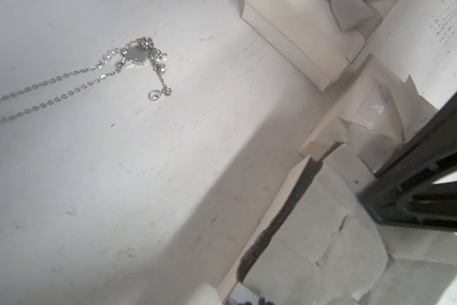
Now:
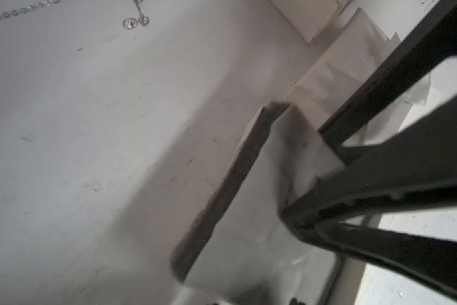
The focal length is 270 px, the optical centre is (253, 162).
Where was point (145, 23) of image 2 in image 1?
[168, 93]
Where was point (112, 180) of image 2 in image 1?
[144, 245]
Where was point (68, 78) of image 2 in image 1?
[103, 153]
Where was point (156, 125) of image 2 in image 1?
[181, 188]
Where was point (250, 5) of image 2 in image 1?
[263, 61]
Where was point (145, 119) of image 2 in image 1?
[171, 184]
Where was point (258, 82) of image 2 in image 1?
[274, 136]
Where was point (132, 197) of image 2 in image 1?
[162, 259]
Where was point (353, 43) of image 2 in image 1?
[366, 92]
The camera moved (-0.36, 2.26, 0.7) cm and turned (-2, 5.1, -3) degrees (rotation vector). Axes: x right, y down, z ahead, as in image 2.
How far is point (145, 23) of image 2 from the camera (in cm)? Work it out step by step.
Match in image 1: (168, 93)
Lens distortion: small, but non-square pixels can throw off triangulation
Depth by eye: about 14.0 cm
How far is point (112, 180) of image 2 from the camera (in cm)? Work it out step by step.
Match in image 1: (144, 245)
Lens distortion: small, but non-square pixels can throw off triangulation
Depth by eye: about 12.1 cm
